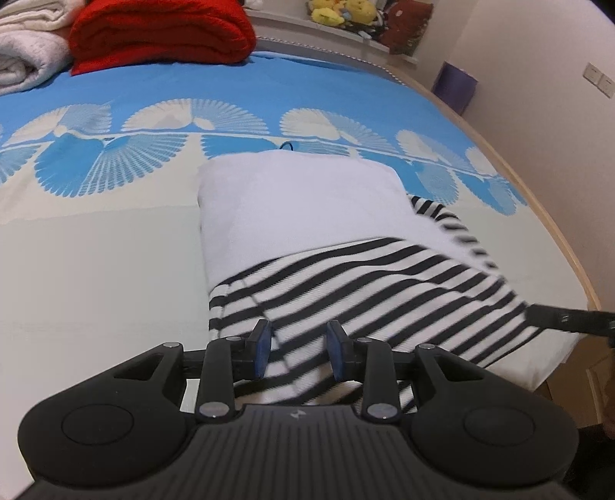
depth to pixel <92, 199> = 28.3cm.
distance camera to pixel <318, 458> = 4.5cm.
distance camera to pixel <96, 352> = 19.0cm.
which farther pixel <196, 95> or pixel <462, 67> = Pixel <462, 67>.
